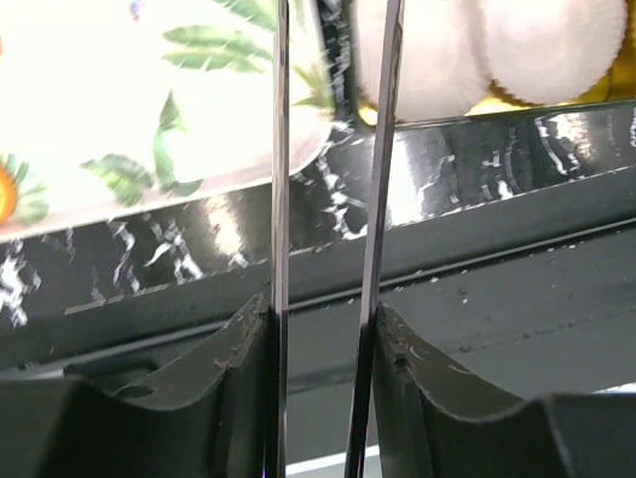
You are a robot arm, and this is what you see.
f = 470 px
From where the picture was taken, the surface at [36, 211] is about 13 in away.
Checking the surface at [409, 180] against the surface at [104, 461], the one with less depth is the surface at [104, 461].
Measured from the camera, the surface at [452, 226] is 13 in away.
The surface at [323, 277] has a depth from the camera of 14 in.
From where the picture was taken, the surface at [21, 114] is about 12 in away.
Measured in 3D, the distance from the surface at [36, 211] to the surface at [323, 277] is 8 in.
